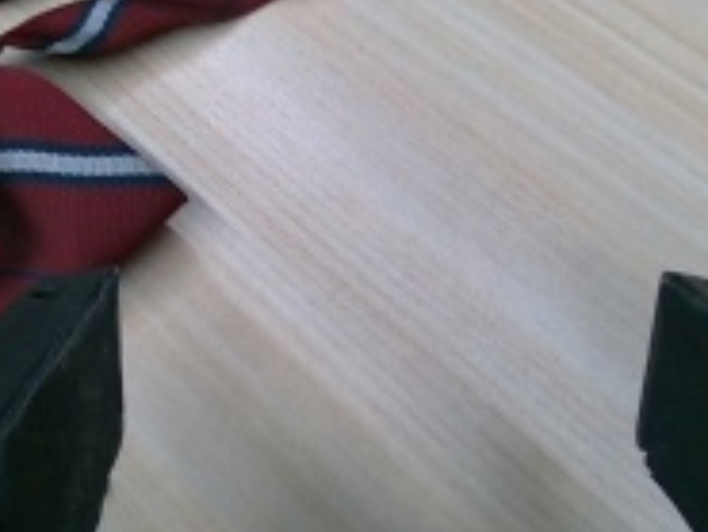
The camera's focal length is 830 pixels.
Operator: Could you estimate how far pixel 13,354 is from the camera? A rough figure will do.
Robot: Roughly 7 cm from the viewpoint.
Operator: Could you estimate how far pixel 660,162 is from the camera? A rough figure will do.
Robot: Roughly 15 cm from the viewpoint.
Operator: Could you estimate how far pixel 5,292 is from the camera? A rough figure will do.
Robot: Roughly 13 cm from the viewpoint.
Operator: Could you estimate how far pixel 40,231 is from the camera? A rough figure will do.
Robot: Roughly 13 cm from the viewpoint.
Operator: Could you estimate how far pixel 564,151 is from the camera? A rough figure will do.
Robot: Roughly 15 cm from the viewpoint.
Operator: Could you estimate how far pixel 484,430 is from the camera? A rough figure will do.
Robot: Roughly 13 cm from the viewpoint.
